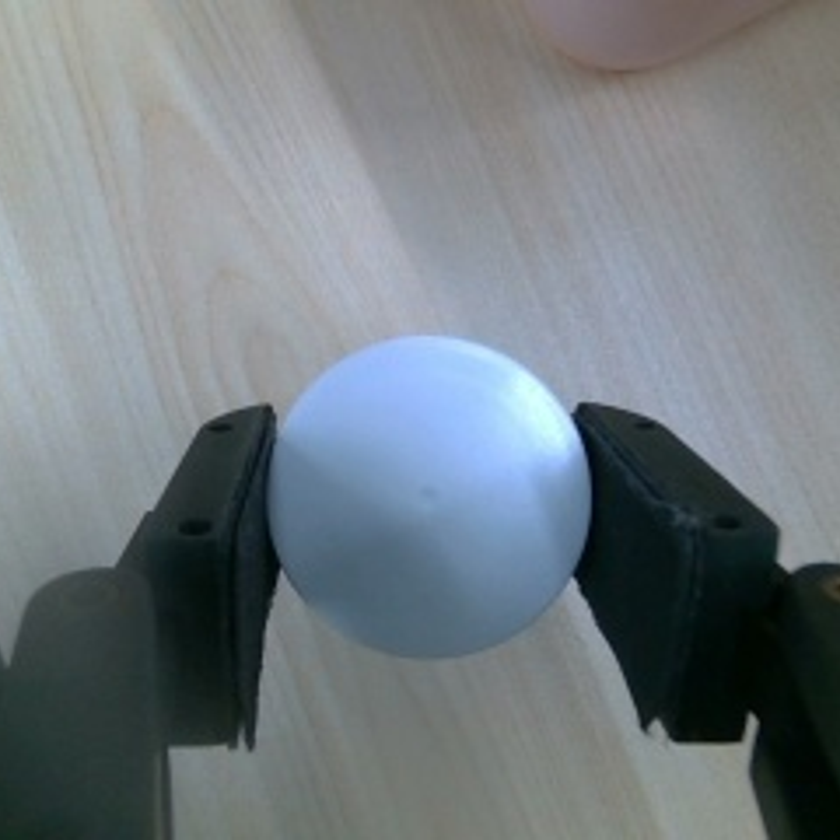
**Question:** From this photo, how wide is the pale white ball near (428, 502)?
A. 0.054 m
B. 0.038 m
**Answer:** B

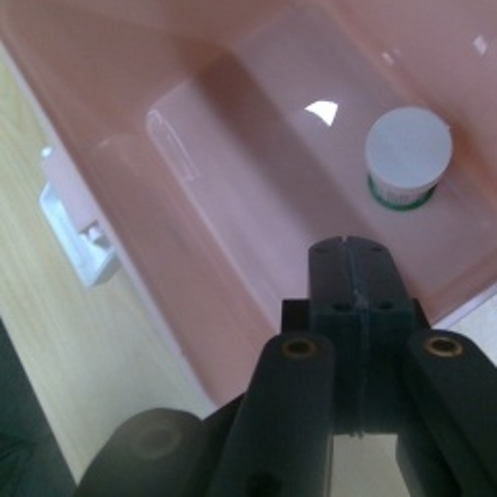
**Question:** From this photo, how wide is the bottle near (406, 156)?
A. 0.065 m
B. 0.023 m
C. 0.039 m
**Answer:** C

